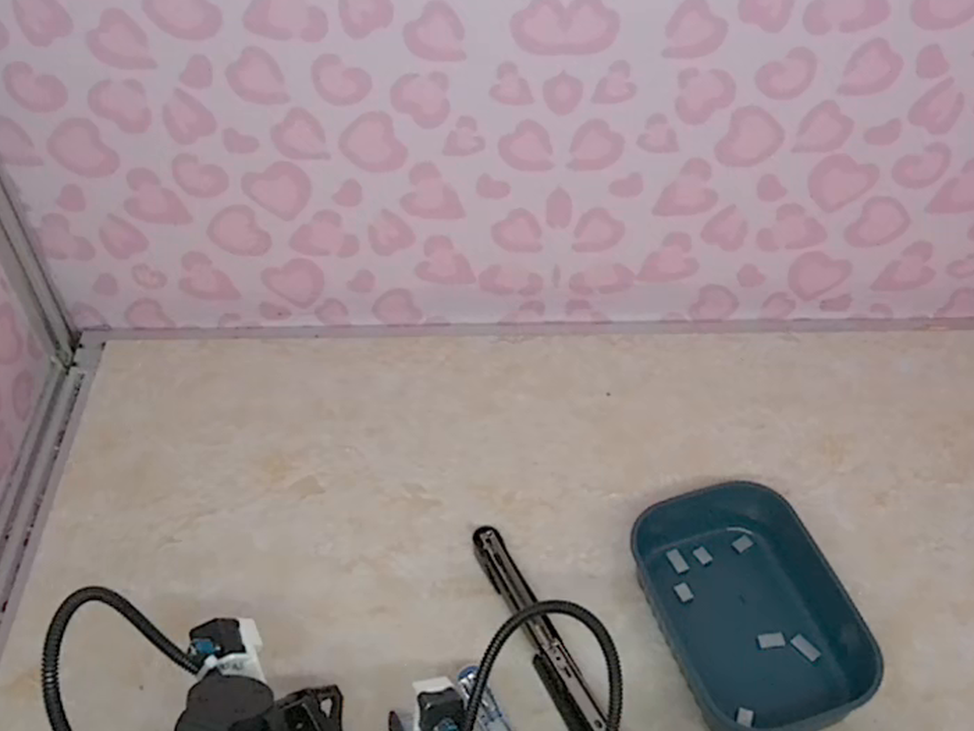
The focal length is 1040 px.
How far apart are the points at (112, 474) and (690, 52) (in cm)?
73.7
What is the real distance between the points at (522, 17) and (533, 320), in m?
0.383
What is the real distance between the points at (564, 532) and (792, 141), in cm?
46.8
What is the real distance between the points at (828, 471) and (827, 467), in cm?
0.6
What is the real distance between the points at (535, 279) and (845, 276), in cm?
36.2
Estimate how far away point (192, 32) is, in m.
0.987
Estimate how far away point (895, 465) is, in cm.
111.0
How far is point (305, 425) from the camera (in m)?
1.158
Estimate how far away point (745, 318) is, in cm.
126.0
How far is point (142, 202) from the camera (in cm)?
113.0
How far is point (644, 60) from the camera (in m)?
1.014
